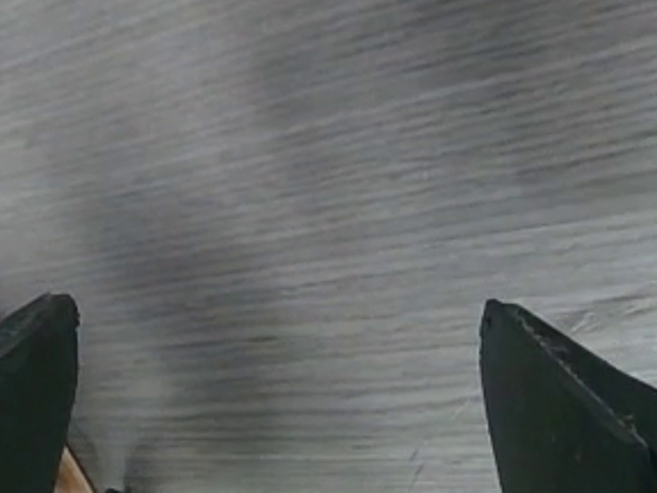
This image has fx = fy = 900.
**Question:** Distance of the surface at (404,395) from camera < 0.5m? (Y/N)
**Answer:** Y

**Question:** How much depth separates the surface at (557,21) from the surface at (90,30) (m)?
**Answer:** approximately 0.033m

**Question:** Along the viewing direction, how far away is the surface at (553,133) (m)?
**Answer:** approximately 0.166m

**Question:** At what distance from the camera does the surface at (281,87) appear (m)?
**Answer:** approximately 0.180m

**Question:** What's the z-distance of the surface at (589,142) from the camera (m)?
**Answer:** approximately 0.164m

